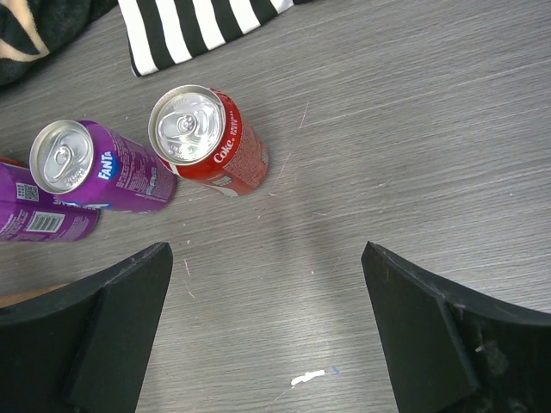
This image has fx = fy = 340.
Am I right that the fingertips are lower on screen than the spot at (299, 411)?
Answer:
no
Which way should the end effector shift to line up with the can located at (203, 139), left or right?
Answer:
left
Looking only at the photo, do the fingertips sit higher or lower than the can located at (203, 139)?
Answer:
lower
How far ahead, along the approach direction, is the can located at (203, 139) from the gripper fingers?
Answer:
0.091 m
